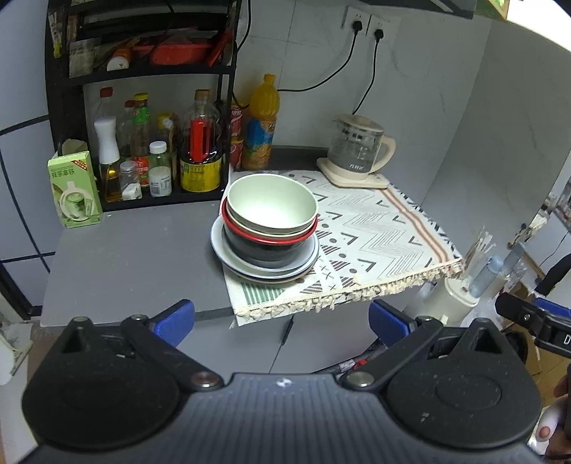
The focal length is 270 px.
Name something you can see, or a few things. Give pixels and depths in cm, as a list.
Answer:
- pale green bowl (272, 202): 50.1 cm
- grey counter (125, 257): 45.6 cm
- patterned cloth (375, 228): 66.6 cm
- red-rimmed black bowl (269, 246): 42.4 cm

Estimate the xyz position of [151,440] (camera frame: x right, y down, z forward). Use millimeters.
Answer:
(-26, 40, 37)

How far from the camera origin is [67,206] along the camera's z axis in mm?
439

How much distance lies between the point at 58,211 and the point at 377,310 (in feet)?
2.108

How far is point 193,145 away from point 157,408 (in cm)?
56.8

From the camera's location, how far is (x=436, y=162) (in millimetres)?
1199

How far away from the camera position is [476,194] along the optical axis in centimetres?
105.2

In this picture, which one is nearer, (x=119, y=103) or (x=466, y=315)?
(x=119, y=103)

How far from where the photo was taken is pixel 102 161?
478 mm

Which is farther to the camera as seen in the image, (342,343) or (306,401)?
(342,343)

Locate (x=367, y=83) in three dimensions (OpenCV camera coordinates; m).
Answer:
(0.289, -0.533, 0.775)

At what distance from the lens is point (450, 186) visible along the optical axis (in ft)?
3.918

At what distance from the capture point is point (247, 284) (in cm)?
46.5

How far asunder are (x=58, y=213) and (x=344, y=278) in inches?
25.78

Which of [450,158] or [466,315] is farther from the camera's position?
[450,158]

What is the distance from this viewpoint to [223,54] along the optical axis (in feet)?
1.466

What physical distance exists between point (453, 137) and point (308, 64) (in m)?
0.923

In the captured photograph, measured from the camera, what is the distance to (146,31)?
15.93 inches
